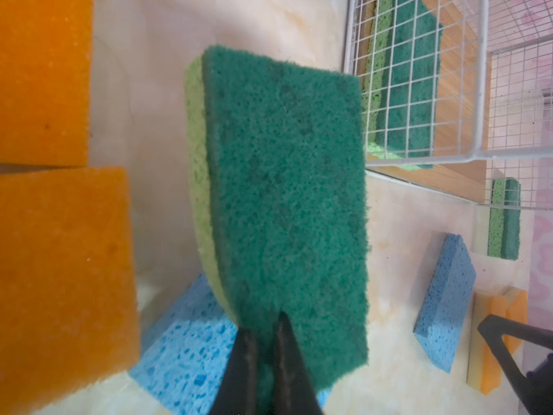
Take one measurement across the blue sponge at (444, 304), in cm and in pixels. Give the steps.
Actual size ≈ 12.3 cm
Edge pixels: (429, 358), (463, 242)
Size in the image = √((463 - 429)² + (358 - 242)²) = 121 px
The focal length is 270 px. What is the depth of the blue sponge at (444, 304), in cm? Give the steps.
Depth = focal length · actual size / size in the image = 270 · 12.3 / 121 = 27.4 cm
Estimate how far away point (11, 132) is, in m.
0.080
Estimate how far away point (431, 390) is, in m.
0.296
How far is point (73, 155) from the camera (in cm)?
9.0
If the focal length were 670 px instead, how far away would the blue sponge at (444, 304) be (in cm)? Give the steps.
Depth = focal length · actual size / size in the image = 670 · 12.3 / 121 = 68.1 cm
